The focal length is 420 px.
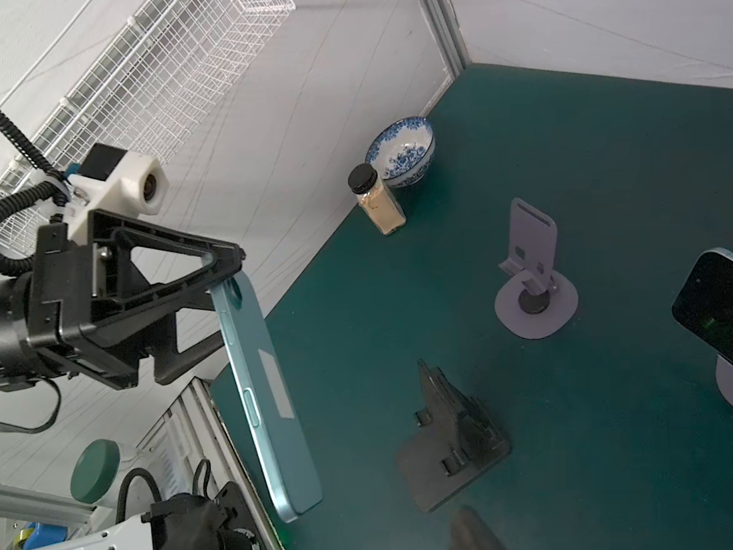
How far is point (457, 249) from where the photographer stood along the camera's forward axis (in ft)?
1.983

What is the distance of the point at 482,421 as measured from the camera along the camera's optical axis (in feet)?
1.431

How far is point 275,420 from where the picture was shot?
210mm

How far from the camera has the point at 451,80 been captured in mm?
836

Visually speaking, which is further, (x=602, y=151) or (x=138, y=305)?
(x=602, y=151)

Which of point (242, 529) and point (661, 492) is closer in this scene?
point (661, 492)

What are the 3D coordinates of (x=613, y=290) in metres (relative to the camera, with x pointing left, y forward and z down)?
(-0.260, 0.474, 0.017)

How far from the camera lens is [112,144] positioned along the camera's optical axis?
0.521 meters

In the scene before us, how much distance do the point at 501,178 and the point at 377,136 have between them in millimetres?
218

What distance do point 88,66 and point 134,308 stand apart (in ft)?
1.410

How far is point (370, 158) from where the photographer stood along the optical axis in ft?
2.362

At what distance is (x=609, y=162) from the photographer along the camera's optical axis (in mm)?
557

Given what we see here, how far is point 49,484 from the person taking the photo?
0.663m

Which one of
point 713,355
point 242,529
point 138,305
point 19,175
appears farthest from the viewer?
point 242,529

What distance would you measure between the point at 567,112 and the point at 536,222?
29.7 cm

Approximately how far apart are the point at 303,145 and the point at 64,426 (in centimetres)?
58.4

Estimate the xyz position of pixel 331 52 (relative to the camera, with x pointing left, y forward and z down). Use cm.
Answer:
(5.8, 67.6, -32.6)

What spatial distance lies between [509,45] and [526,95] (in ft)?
0.326

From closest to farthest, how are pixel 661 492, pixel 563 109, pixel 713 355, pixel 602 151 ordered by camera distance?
pixel 661 492, pixel 713 355, pixel 602 151, pixel 563 109

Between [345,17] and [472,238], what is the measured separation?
37.8 cm

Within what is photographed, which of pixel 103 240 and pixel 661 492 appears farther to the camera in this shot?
pixel 661 492

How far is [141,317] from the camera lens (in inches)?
7.94

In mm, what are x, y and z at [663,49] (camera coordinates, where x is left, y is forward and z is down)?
(-358, 559, -257)
